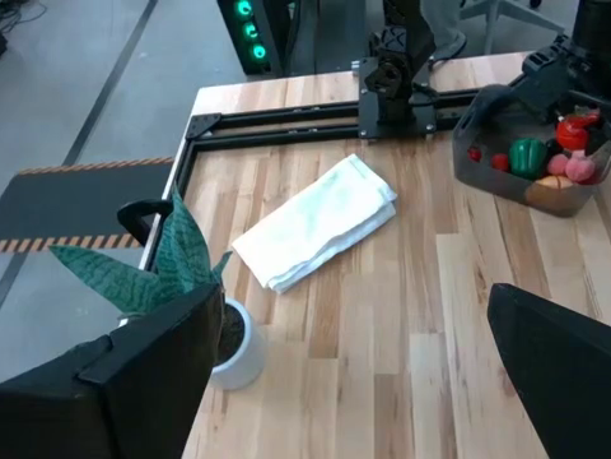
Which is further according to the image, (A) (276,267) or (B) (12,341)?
(B) (12,341)

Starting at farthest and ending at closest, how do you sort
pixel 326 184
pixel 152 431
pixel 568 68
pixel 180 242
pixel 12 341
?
pixel 12 341
pixel 326 184
pixel 568 68
pixel 180 242
pixel 152 431

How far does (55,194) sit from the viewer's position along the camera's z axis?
7.214ft

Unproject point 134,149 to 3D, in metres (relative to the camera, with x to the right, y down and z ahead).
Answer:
(-0.943, -0.439, 2.326)

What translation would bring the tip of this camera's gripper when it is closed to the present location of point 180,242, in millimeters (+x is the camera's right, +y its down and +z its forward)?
(-137, -7, 297)

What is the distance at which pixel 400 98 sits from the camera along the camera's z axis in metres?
0.64

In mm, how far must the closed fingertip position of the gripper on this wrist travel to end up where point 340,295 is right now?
455

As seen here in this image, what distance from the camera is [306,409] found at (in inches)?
19.22

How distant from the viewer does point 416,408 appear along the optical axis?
0.46 m

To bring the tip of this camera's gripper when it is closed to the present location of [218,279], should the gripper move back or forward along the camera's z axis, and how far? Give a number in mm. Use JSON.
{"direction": "forward", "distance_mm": 301}

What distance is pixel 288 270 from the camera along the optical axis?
1.889ft

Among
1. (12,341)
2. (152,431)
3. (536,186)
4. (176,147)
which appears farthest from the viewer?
(176,147)

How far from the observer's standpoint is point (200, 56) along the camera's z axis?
272.9 cm

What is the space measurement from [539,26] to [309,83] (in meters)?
1.78

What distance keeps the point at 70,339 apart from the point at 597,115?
184.6cm

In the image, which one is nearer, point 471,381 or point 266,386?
point 471,381

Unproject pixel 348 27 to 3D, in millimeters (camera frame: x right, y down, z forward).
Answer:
(269, -1266, 2578)

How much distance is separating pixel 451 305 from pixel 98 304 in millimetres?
1621

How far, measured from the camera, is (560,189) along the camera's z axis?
50.8 cm

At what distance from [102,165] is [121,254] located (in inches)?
26.20

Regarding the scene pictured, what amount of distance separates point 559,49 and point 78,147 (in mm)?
2577

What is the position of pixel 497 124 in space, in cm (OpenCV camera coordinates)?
(30.5, -16.7, 64.0)

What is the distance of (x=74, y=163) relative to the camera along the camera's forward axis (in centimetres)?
237.1

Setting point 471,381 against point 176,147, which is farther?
point 176,147

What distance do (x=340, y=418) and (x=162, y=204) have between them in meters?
0.43

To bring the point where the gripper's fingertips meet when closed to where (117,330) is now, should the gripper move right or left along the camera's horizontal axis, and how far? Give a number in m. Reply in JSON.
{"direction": "left", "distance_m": 0.051}

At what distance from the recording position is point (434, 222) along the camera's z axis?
58.5cm
